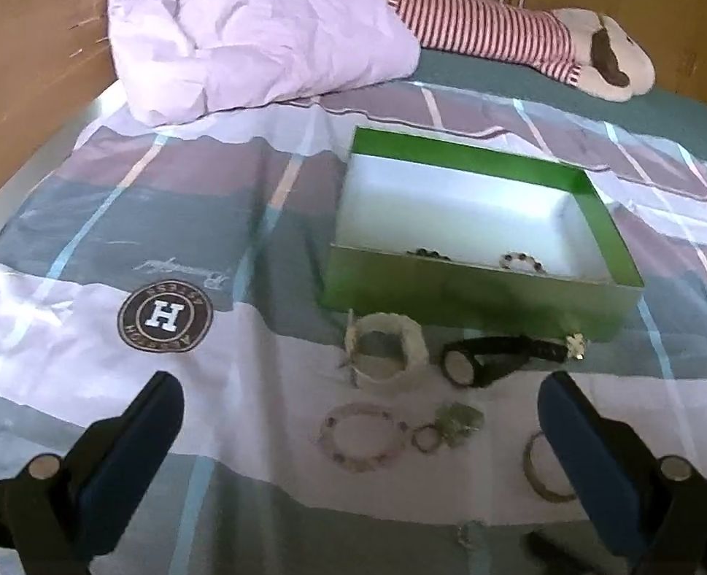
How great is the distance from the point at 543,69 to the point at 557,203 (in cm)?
71.0

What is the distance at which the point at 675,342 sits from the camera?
1.249 feet

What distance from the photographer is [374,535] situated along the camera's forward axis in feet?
0.81

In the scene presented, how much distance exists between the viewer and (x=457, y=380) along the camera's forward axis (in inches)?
13.17

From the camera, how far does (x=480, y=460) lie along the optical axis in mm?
289

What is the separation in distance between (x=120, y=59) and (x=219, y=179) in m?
0.27

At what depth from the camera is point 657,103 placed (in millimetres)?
1037

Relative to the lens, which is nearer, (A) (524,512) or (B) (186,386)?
(A) (524,512)

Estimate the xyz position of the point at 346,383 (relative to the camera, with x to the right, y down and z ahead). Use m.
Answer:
(-0.005, 0.070, 0.324)

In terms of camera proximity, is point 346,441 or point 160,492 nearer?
point 160,492

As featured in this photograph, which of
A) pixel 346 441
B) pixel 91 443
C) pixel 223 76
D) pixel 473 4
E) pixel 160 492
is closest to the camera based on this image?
pixel 91 443

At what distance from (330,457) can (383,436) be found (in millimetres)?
40

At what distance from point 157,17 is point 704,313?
32.88 inches

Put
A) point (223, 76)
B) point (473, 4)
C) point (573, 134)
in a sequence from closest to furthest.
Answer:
point (223, 76)
point (573, 134)
point (473, 4)

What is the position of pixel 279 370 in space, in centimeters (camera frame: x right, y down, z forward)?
(-5.4, 6.1, 32.4)

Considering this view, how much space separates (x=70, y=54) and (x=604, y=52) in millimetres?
1173

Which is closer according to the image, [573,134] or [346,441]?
[346,441]

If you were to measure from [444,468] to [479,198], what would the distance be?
32.8cm

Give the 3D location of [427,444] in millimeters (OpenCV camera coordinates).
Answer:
(51, 109, 296)

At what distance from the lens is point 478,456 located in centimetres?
29.1

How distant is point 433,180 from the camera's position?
497 millimetres

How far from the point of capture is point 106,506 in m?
0.07

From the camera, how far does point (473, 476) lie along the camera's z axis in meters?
0.28
